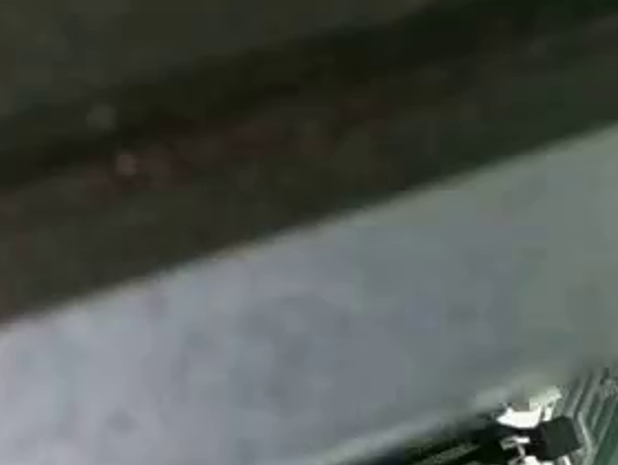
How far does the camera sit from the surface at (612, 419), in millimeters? Around 185 millimeters.
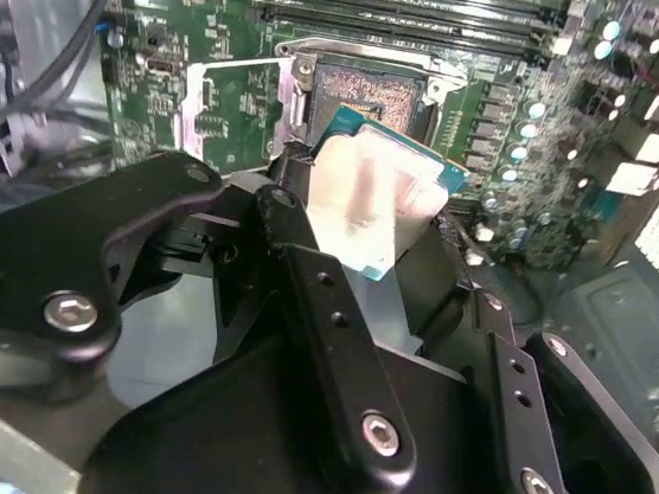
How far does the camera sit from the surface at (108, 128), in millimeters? Around 284 millimeters.
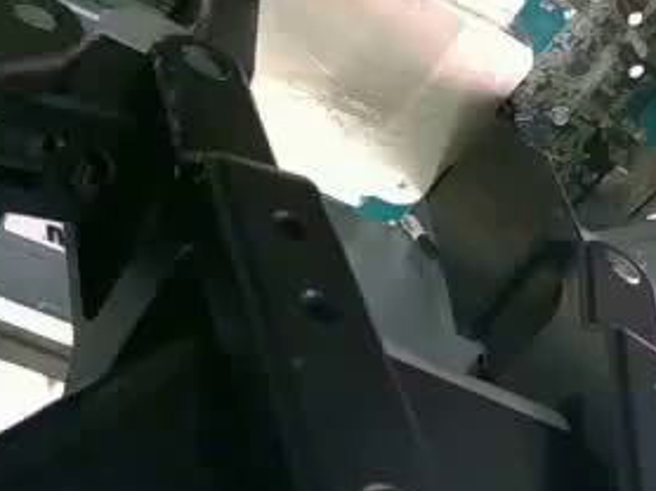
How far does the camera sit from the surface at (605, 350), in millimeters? Around 100 millimeters.
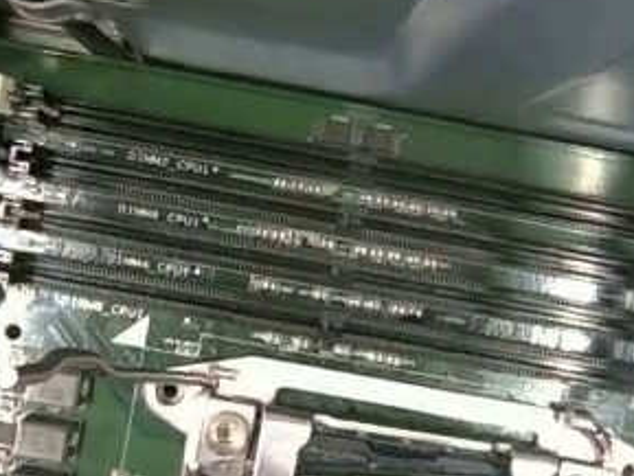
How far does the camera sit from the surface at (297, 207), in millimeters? Around 171 millimeters.
